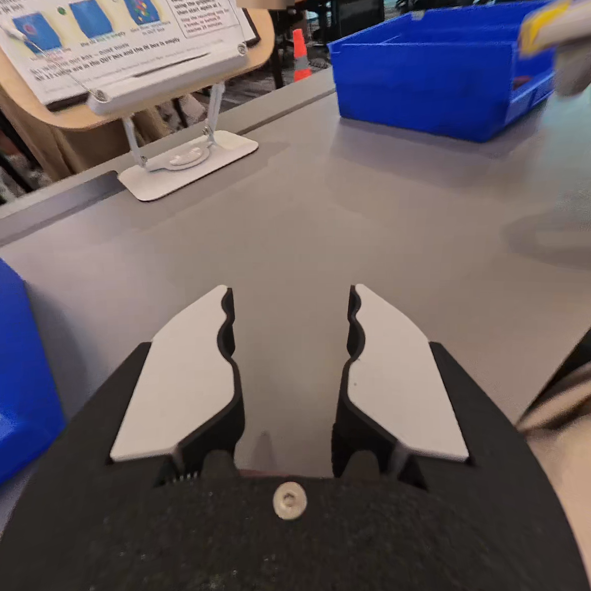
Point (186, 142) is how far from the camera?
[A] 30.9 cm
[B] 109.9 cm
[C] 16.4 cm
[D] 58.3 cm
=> D
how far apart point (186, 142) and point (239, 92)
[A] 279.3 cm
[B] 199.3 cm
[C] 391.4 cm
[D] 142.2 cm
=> C
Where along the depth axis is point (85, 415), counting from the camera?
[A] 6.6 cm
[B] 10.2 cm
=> A
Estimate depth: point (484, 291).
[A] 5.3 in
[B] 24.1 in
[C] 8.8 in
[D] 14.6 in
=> C
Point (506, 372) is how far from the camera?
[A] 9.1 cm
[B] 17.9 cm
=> B
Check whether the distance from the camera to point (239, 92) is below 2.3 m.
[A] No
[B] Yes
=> A
